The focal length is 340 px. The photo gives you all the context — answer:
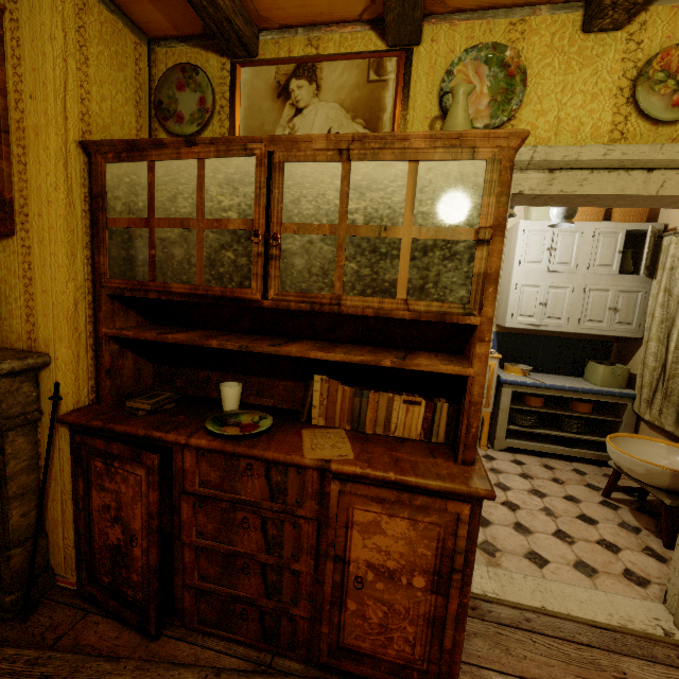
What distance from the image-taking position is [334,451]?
4.61 feet

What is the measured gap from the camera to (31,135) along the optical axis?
4.85ft

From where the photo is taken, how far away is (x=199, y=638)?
61.3 inches

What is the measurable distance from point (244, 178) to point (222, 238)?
252mm

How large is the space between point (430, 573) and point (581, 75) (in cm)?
220

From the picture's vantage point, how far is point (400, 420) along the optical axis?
158cm

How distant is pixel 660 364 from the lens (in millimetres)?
3092

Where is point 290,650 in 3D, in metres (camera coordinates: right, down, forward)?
(-0.22, 1.38, 1.50)

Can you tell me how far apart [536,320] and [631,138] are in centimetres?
234

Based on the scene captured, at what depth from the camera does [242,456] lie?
142cm

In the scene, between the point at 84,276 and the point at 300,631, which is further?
the point at 84,276

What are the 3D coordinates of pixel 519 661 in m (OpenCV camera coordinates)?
(0.82, 1.47, 1.55)

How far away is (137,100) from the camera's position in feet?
6.00

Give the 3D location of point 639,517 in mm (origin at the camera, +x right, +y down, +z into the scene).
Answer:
(2386, 1415, 2703)

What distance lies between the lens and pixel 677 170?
1.45m

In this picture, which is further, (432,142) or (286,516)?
(286,516)

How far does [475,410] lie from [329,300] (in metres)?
0.72

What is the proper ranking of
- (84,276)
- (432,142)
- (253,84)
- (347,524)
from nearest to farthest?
(432,142) → (347,524) → (84,276) → (253,84)

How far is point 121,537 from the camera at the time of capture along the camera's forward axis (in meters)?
1.55

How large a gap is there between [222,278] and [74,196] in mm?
823

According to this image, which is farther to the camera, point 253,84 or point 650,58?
point 253,84

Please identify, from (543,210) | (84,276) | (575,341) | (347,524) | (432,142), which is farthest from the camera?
(575,341)

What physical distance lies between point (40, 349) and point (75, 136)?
0.99 m
